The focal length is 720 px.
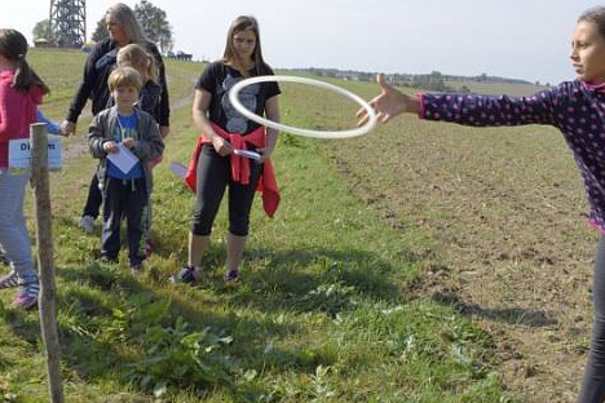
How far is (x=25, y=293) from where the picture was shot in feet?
18.2

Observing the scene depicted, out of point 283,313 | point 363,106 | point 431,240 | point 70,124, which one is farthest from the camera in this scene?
point 431,240

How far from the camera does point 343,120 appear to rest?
26.0 metres

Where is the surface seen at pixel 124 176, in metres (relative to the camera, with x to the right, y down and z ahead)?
(-1.55, -0.22, 6.32)

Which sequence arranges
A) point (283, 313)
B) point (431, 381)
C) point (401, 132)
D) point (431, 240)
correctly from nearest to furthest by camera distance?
point (431, 381)
point (283, 313)
point (431, 240)
point (401, 132)

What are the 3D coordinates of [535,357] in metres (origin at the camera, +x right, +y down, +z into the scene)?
(1.74, 1.16, 5.31)

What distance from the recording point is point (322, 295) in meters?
6.23

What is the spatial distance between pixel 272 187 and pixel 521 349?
8.16ft

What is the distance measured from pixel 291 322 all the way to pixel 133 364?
1393 mm

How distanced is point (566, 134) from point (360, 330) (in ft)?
7.96

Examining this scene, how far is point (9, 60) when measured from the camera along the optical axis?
5.48 metres

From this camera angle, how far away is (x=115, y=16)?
676 cm

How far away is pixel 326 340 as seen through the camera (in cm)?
530

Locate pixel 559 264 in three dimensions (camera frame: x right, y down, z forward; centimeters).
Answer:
(290, 71, 803)

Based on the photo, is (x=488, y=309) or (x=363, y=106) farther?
(x=488, y=309)

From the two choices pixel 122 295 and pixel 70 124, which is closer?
pixel 122 295

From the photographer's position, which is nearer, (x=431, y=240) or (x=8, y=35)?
(x=8, y=35)

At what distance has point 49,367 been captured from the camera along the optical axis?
11.6ft

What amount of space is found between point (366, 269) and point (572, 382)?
2558mm

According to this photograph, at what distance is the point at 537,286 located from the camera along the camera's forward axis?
23.2 feet

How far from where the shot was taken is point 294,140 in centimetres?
1739

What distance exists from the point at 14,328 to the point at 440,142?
17.8 metres

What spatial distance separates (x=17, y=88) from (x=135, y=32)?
65.6 inches
